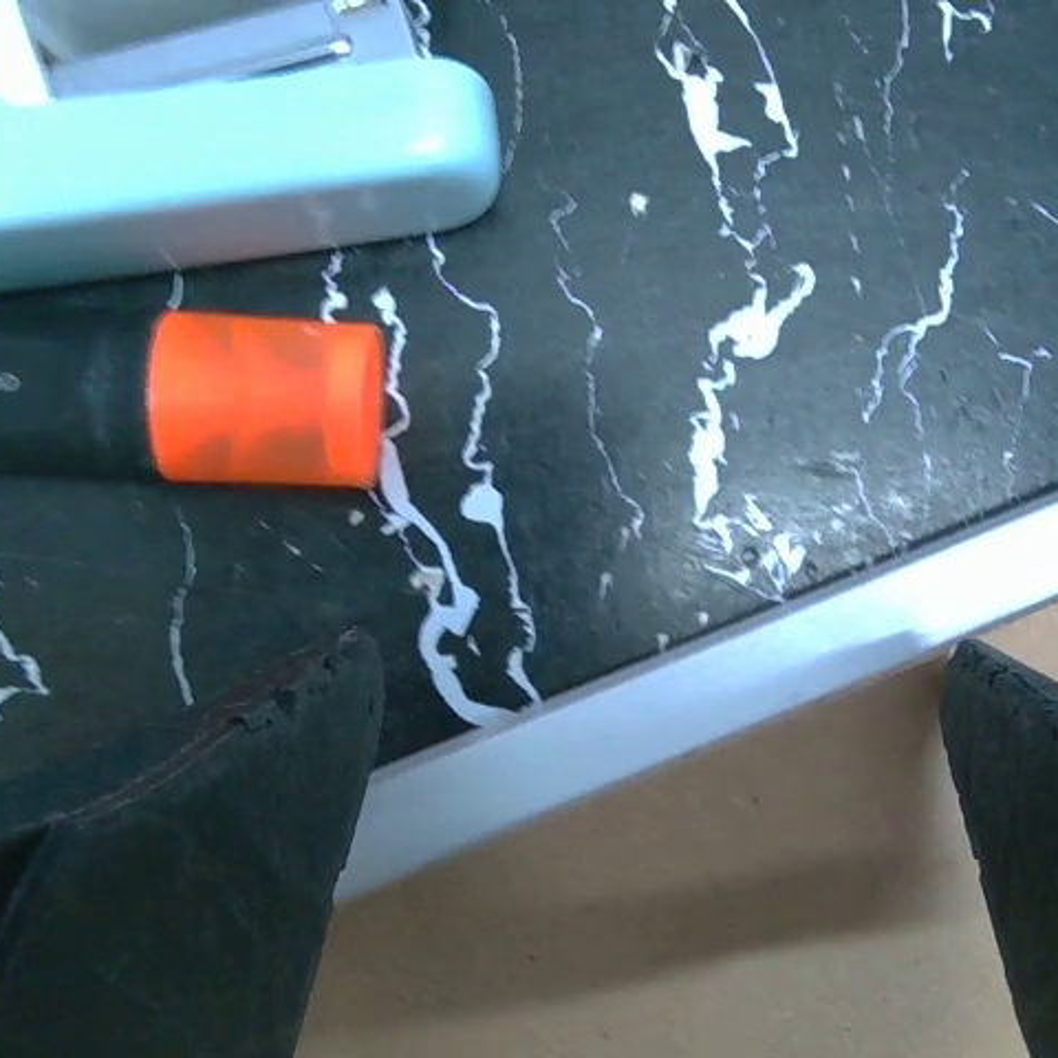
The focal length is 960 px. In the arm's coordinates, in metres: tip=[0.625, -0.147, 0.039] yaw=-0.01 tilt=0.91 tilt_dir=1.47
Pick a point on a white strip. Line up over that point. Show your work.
White strip: pixel (481, 783)
Going straight down, the gripper lands at: (652, 644)
Offset right in the image: about -0.029 m
Offset up in the image: about -0.022 m
Image right, in the arm's axes = (cos(yaw), sin(yaw)) = (cos(-0.01), sin(-0.01)) = (1.000, -0.010)
Image up, in the arm's axes = (-sin(yaw), cos(yaw)) = (0.010, 1.000)
Move = offset right * image right + offset up * image up = -0.029 * (1.000, -0.010) + (-0.022) * (0.010, 1.000) = (-0.029, -0.022) m
New position = tip + move = (0.625, -0.147) + (-0.029, -0.022) = (0.596, -0.169) m
Distance to move = sqrt((-0.029)^2 + (-0.022)^2) = 0.036 m
Already lined up (within 0.02 m)? 0.036 >= 0.02, so no
